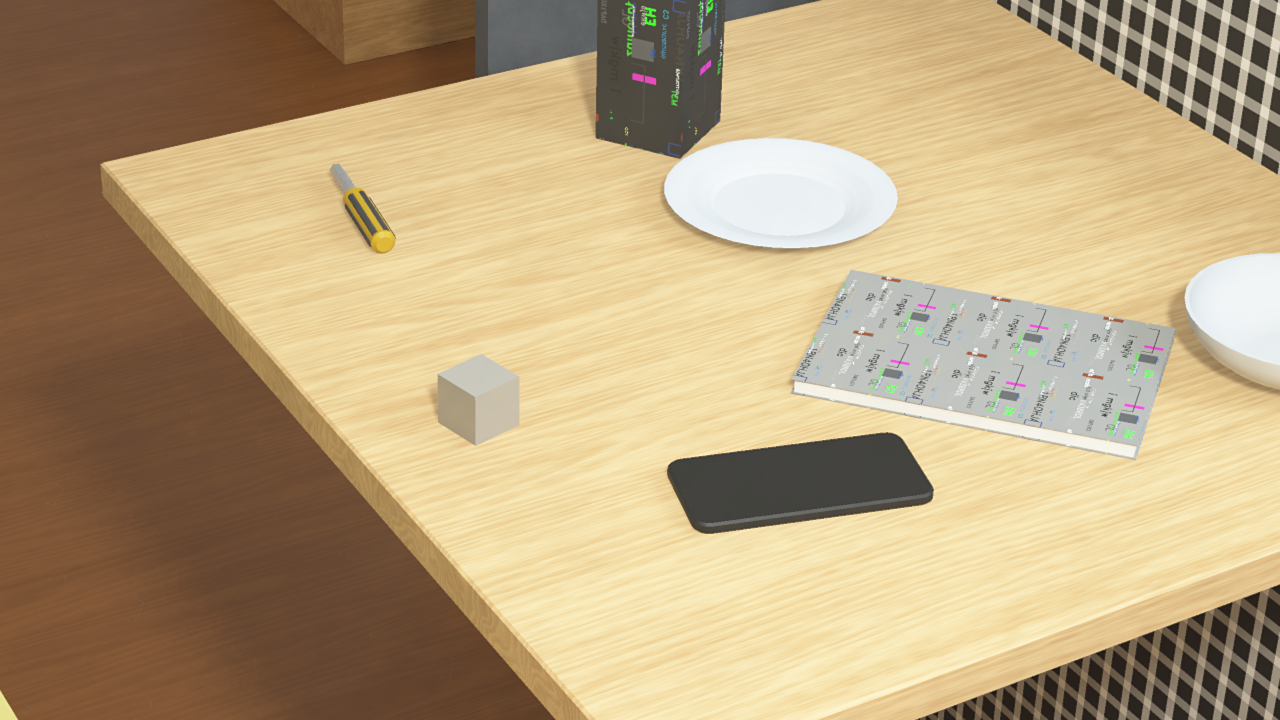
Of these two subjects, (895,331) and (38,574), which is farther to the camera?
(38,574)

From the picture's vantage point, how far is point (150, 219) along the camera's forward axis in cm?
193.4

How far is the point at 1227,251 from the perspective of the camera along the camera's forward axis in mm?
1928

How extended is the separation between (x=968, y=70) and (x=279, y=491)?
1.368 meters

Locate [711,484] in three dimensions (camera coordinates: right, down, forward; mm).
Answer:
(43, 75, 1648)

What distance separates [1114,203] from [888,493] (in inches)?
17.29

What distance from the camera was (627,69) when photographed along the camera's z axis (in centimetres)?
201.2

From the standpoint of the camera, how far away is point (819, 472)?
1.662m

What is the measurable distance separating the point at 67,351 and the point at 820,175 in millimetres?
1782

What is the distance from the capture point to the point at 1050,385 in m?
1.748

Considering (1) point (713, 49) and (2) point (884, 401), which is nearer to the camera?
(2) point (884, 401)

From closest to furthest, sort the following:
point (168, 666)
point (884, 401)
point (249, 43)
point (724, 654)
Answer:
point (724, 654) → point (884, 401) → point (168, 666) → point (249, 43)

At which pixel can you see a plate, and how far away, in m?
(780, 193), 1.978 m

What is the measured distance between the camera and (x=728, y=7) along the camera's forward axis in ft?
10.928

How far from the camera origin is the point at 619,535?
63.56 inches

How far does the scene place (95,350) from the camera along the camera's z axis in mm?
3550

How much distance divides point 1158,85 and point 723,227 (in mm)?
421

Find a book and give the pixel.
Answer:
[988,363]

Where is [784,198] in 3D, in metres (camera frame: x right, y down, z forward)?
(0.104, -0.117, 1.972)
